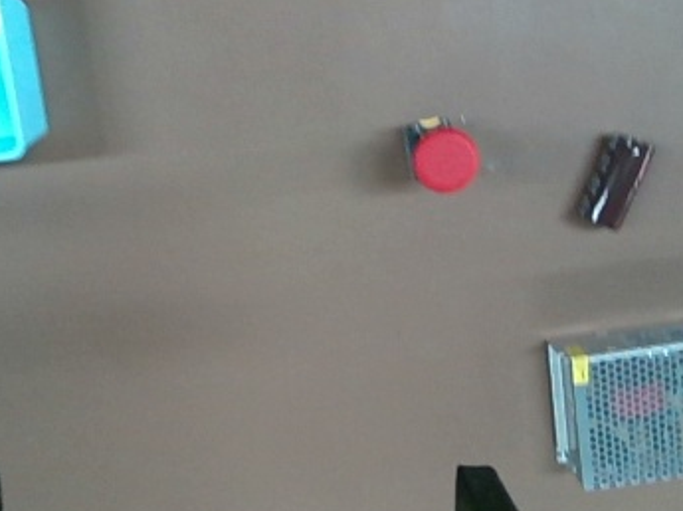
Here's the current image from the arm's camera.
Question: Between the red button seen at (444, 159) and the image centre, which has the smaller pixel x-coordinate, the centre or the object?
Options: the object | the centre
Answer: the centre

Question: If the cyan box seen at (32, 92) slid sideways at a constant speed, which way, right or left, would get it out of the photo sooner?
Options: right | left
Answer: left

